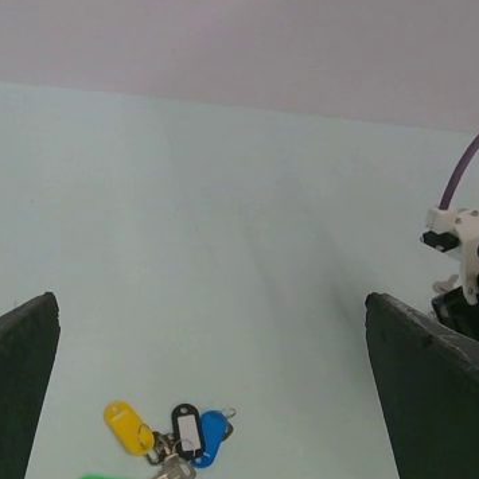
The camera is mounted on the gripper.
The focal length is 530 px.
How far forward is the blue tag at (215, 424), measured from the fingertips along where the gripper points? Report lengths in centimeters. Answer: In the pointing direction, the distance still to close between the jaws and the blue tag at (215, 424) is 7.6 cm.
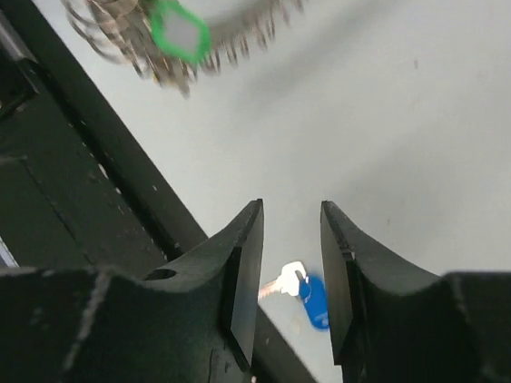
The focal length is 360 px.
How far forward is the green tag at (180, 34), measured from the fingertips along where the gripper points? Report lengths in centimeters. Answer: In the pointing direction, the distance still to close between the jaws and the green tag at (180, 34) is 7.7 cm.
